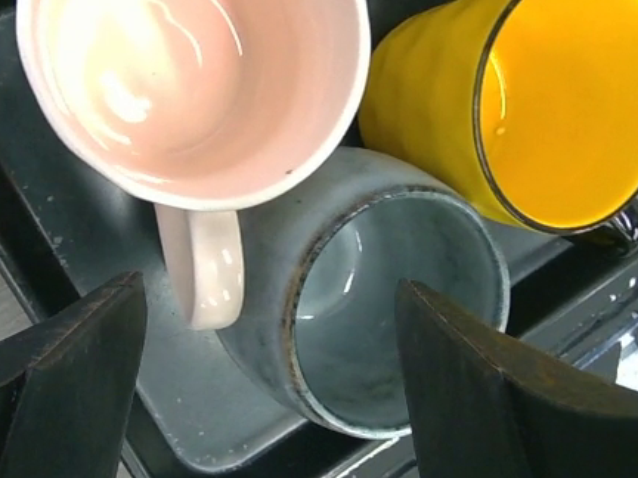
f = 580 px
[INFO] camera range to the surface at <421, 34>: 8.3 inches
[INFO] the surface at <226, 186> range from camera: 6.1 inches
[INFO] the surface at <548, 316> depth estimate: 11.9 inches
